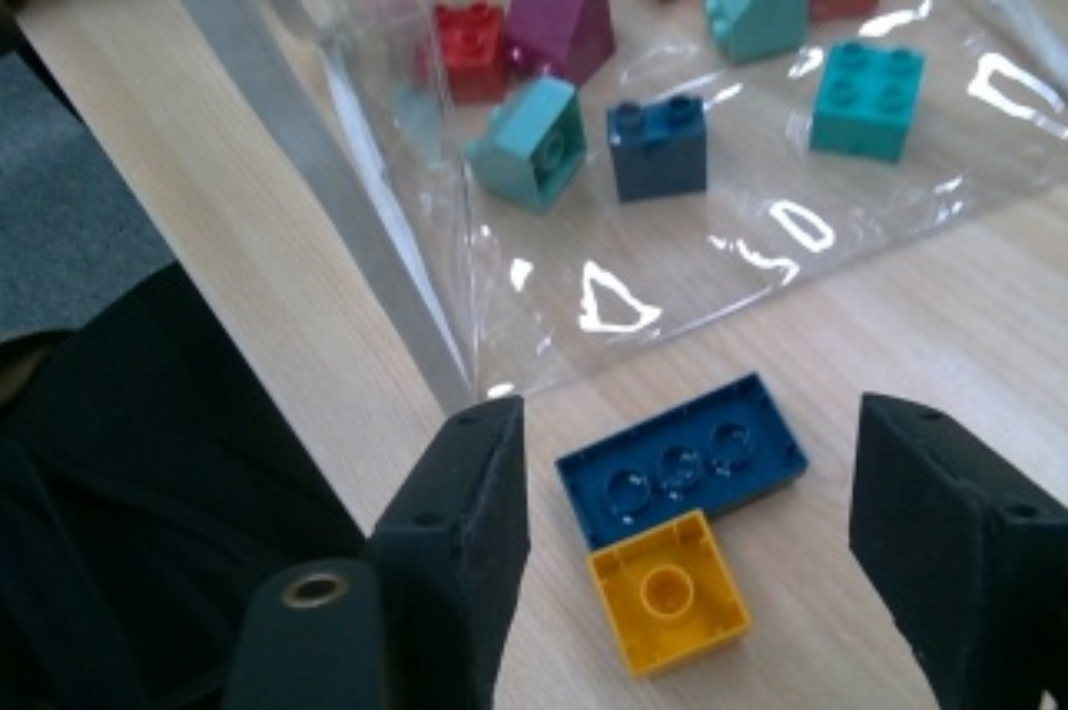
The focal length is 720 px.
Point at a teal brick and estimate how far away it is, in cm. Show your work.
Location: (864, 107)
Endpoints: (855, 154), (878, 47)
Apparent size = √((878 - 855)² + (154 - 47)²) = 109 px
Actual size ≈ 3.6 cm
Depth = focal length · actual size / apparent size = 720 · 3.6 / 109 = 23.8 cm
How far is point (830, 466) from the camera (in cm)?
20.9
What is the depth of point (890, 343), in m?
0.22
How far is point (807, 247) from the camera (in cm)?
24.0
